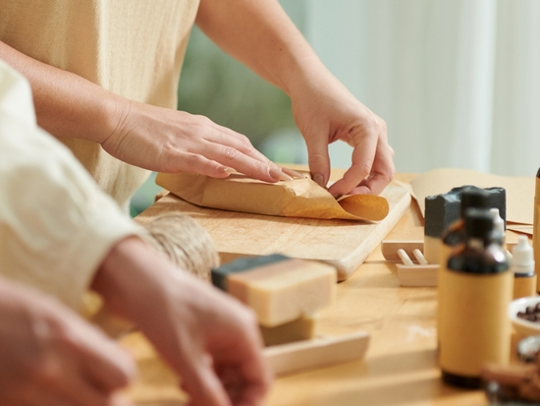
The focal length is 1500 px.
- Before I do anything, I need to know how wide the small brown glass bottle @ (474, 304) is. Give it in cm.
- 4.4 cm
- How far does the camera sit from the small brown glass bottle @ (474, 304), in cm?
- 98.6 cm
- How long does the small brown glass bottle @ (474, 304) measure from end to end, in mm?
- 116 mm
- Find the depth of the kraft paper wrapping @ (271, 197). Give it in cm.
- 140.6 cm
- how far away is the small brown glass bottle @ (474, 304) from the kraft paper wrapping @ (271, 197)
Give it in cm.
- 44.5 cm
